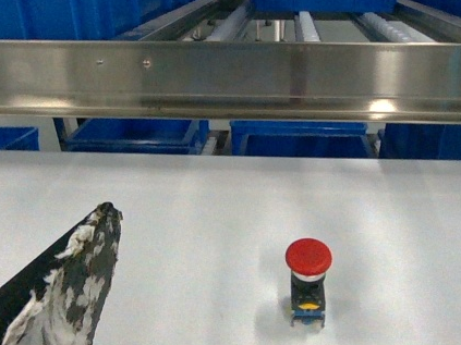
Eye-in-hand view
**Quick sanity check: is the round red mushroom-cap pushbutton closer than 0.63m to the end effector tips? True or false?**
true

